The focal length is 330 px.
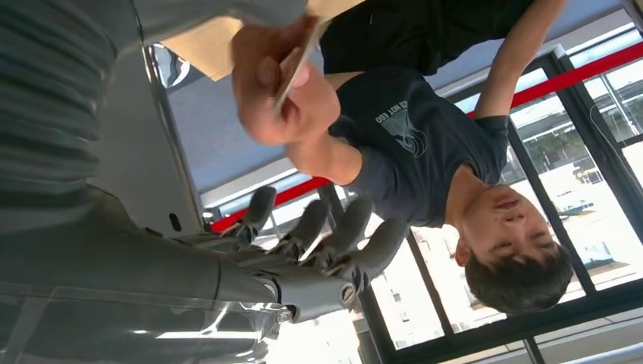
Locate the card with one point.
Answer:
[294,56]

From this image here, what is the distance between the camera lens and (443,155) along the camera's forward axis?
0.656 metres
